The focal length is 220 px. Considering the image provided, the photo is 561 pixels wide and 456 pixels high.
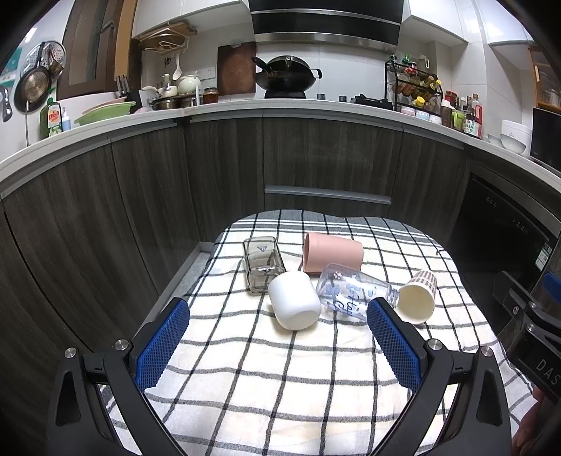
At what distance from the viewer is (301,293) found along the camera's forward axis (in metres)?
0.280

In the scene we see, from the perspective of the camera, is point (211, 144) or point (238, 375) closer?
point (238, 375)

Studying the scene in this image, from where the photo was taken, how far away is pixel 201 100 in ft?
3.659

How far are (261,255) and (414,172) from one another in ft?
2.741

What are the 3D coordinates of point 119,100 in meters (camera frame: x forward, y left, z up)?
(0.635, 0.741, 0.639)

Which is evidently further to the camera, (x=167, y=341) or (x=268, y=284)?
(x=268, y=284)

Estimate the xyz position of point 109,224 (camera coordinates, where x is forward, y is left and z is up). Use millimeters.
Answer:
(516, 524, 41)

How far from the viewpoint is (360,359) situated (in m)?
0.245

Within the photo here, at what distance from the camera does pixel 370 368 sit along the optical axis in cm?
23.1

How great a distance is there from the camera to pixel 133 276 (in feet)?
2.109

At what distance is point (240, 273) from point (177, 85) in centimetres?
142.6

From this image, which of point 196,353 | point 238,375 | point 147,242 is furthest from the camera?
point 147,242

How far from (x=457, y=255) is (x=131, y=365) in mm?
1208

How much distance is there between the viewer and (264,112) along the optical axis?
2.518ft

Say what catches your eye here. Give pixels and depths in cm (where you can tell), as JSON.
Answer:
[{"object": "spice rack", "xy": [413, 84], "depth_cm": 82.8}, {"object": "pink cup", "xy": [333, 253], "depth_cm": 36.7}, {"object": "checked cloth", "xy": [280, 379], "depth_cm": 22.7}, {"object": "clear printed bottle-shaped cup", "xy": [352, 292]}, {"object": "wok", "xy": [286, 75], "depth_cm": 79.6}, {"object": "square clear glass", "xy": [262, 267]}]

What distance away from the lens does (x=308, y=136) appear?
804 millimetres

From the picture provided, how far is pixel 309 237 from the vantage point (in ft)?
1.280

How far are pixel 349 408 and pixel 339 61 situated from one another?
1.579 metres
